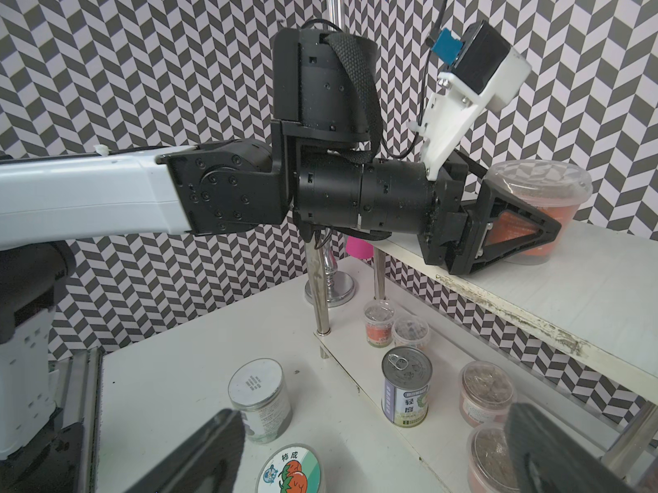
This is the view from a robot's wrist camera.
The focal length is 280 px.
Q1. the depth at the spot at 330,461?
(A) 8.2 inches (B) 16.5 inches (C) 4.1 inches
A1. B

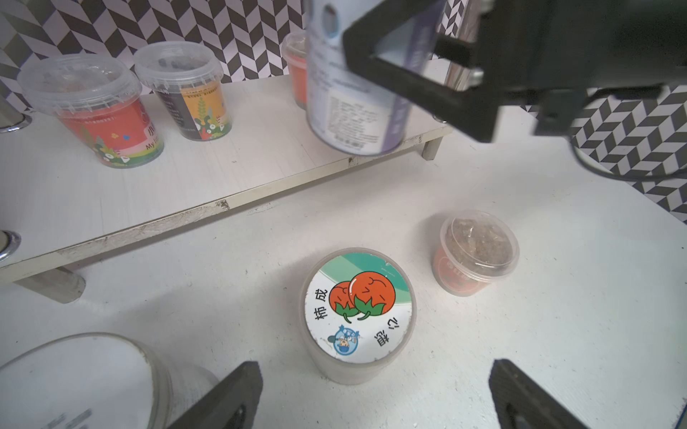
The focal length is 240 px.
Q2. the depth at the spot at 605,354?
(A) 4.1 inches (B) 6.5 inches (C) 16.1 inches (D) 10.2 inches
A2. D

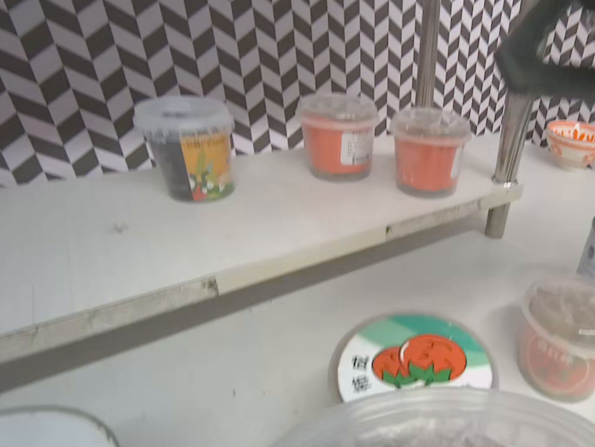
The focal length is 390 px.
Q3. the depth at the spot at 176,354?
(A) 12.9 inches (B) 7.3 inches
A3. A

